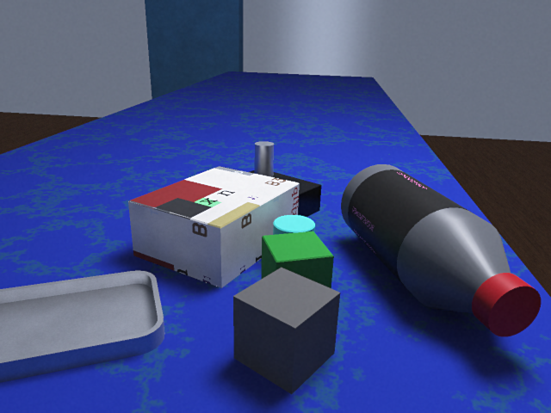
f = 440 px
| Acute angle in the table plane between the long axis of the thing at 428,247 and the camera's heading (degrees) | 14 deg |
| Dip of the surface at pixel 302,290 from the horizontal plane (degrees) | 0 deg |
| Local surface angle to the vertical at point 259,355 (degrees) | 0 deg |
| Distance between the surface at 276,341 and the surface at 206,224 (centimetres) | 10.0 cm |
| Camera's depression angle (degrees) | 22 deg |
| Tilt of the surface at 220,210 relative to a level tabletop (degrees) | 0 deg |
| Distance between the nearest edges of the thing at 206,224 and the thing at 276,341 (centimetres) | 5.1 cm |
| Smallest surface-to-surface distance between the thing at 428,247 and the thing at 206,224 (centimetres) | 3.5 cm |
